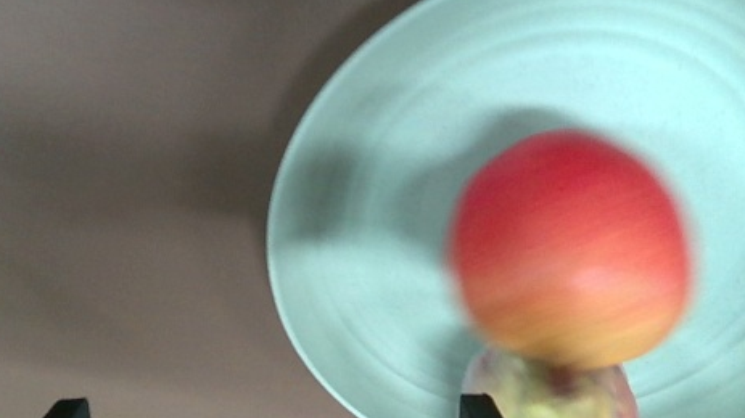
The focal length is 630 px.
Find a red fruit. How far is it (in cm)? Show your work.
Location: (568, 251)
Opposite edges: (537, 136), (601, 365)
Size in the image = sqrt((601 - 537)^2 + (365 - 136)^2) = 238 px
Real size: about 7.5 cm
Depth = focal length * real size / size in the image = 630 * 7.5 / 238 = 19.9 cm
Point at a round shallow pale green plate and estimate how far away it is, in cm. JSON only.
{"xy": [684, 53], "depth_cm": 20.6}
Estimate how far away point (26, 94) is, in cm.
24.4
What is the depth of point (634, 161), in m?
0.192
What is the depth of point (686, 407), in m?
0.261
